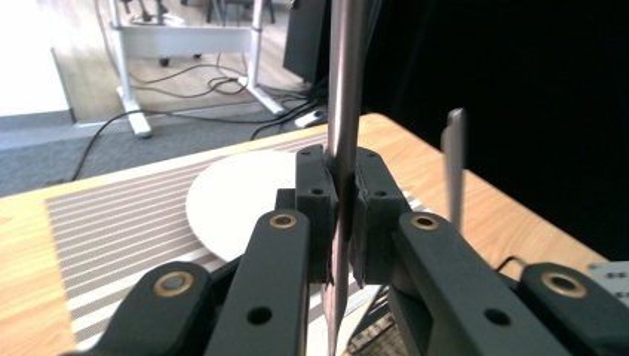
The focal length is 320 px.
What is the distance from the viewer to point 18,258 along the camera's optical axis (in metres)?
0.311

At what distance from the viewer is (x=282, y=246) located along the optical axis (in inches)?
2.58

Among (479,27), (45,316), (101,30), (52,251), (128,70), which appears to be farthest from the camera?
(101,30)

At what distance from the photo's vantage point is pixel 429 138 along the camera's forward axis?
1297 mm

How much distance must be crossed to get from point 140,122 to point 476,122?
4.863ft

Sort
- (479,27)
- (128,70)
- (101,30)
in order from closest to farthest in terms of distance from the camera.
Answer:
(479,27)
(128,70)
(101,30)

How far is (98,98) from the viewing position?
1.704 m

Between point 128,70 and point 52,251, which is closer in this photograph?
point 52,251

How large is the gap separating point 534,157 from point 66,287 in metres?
1.088

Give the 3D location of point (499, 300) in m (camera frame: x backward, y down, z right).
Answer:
(-0.053, 0.020, 0.031)

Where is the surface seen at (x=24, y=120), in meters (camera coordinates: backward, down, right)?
(-1.372, -0.244, -1.242)

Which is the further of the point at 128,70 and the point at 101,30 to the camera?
the point at 101,30

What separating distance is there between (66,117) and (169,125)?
439 millimetres

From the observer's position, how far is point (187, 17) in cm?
278.5

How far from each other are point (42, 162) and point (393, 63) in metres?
1.533

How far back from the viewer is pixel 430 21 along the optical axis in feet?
3.949

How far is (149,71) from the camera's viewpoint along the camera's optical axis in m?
2.095

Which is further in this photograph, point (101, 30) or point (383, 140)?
point (101, 30)

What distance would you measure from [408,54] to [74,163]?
146.1 cm

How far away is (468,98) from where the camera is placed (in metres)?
1.098

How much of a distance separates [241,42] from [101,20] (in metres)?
1.421

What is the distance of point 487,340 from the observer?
0.150ft

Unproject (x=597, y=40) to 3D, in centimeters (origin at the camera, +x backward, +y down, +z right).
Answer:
(-76.0, -32.6, 67.6)
